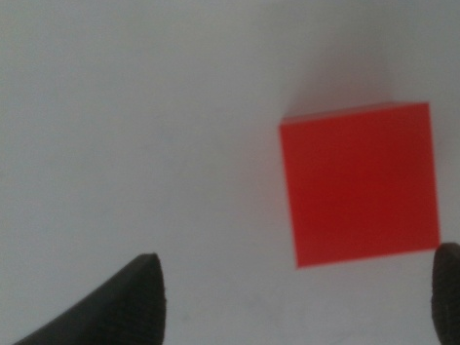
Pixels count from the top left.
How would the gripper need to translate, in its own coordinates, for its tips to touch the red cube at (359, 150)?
Right: 0.018 meters, up: 0.024 meters and forward: 0.035 meters.
